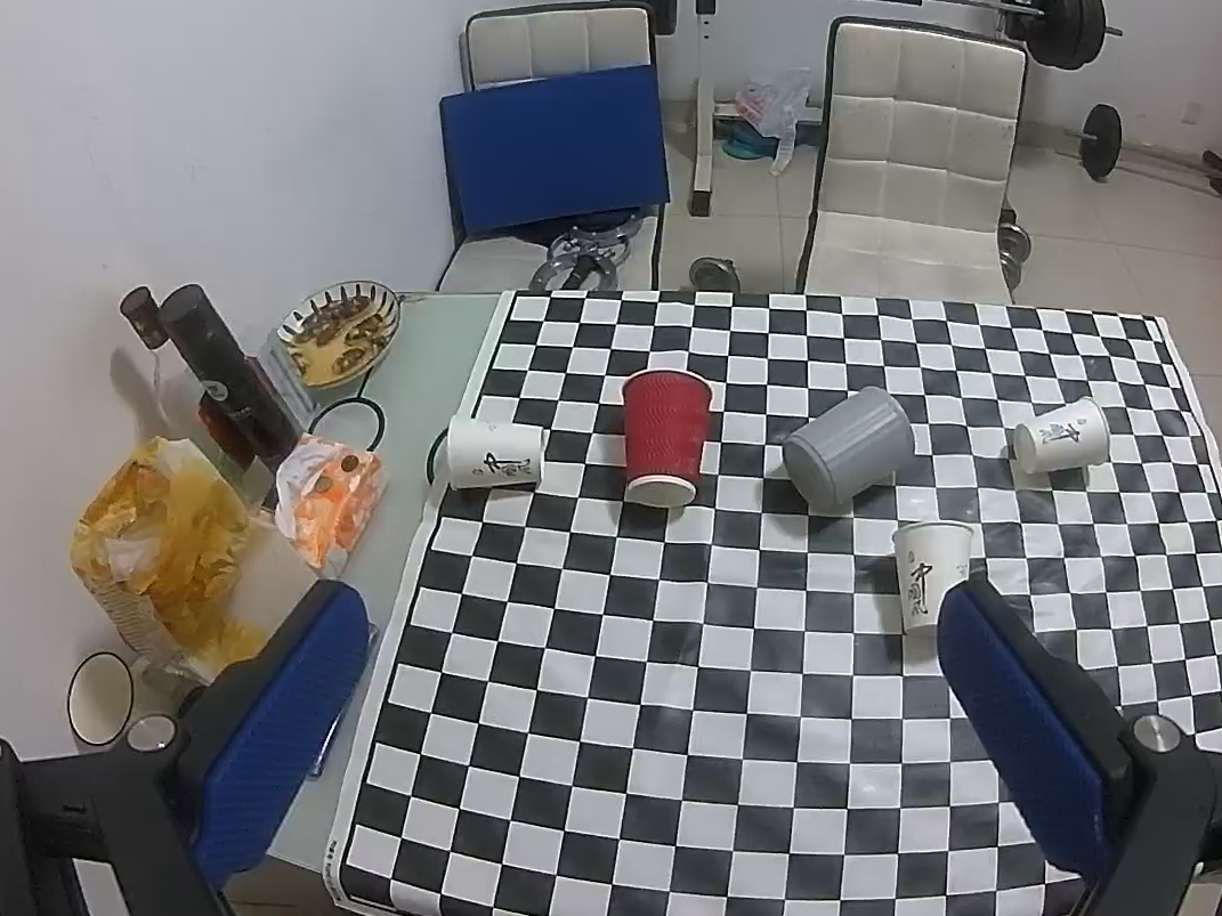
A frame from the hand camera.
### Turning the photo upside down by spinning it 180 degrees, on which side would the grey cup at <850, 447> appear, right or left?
Left

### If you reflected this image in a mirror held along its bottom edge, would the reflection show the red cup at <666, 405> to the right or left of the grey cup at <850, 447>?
Left

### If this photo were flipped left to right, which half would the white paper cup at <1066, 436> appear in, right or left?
Left

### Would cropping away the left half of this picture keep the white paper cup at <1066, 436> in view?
Yes

